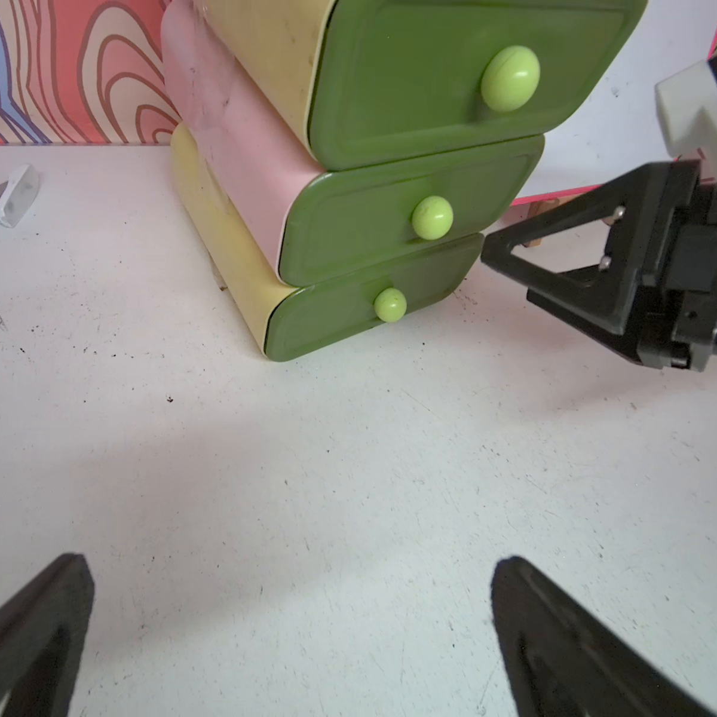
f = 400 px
**Question:** Sideways direction to move the gripper away from the green drawer near (348, 220)?
**Answer:** left

**Question:** Is it more than 9 cm in a straight line from the gripper's fingertips to the bottom drawer near (296, 319)? Yes or no?
**Answer:** yes

